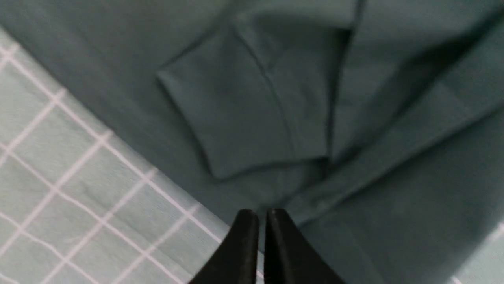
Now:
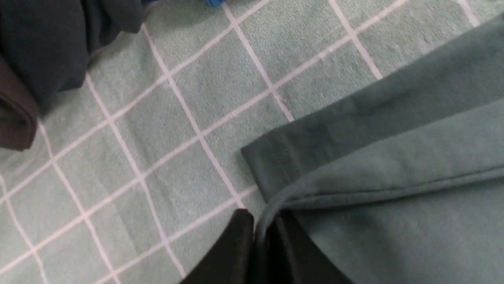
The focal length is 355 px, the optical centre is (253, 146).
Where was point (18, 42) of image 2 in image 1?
out of view
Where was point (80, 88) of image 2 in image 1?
out of view
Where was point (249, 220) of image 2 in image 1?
on the gripper
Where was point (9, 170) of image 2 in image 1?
out of view
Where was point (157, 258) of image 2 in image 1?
out of view
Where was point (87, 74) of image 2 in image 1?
out of view
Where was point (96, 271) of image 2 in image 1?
out of view
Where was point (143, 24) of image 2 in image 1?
out of view
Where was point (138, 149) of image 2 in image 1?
out of view
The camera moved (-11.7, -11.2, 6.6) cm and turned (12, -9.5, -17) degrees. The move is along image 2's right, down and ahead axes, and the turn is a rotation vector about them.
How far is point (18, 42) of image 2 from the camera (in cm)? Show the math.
Match in image 1: out of view, so can't triangulate
Depth ≈ 17.4 cm
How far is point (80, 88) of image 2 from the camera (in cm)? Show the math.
Match in image 1: out of view, so can't triangulate
Depth ≈ 21.8 cm
